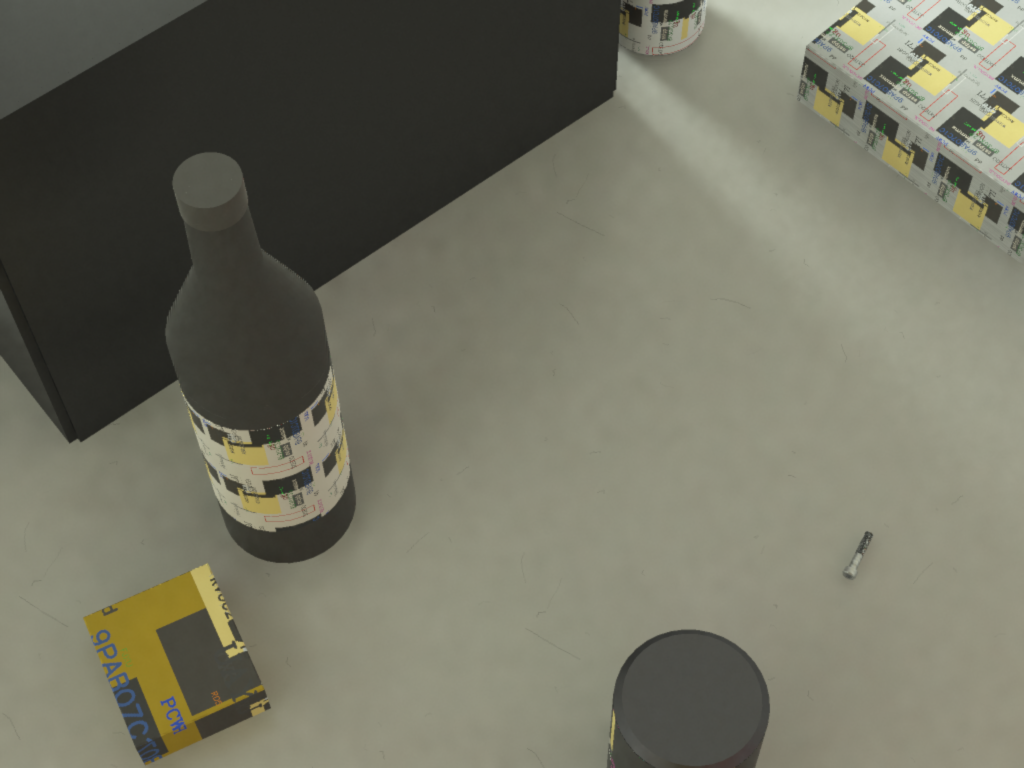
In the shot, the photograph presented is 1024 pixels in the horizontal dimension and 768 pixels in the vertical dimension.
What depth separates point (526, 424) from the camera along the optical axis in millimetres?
1076

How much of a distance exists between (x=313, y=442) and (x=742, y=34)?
465 millimetres

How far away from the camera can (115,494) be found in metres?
1.055

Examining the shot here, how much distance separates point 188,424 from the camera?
1.079 meters

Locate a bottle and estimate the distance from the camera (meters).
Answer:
[257,376], 0.868 meters

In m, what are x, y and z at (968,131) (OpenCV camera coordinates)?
(0.275, -0.152, 1.115)

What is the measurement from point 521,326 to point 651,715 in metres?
0.314

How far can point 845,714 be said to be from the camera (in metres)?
0.982

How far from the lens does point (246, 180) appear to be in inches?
39.45

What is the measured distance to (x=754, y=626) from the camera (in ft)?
3.309

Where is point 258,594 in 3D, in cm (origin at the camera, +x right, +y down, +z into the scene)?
(-14.0, 11.6, 102.2)

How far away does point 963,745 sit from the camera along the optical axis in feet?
3.190

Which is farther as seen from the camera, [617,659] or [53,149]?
[617,659]

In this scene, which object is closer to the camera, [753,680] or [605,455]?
[753,680]

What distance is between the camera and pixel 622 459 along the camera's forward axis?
41.84 inches

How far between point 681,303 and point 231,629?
1.105 ft

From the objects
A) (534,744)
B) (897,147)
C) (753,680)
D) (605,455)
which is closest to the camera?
(753,680)

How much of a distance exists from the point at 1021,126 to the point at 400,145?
1.229 ft
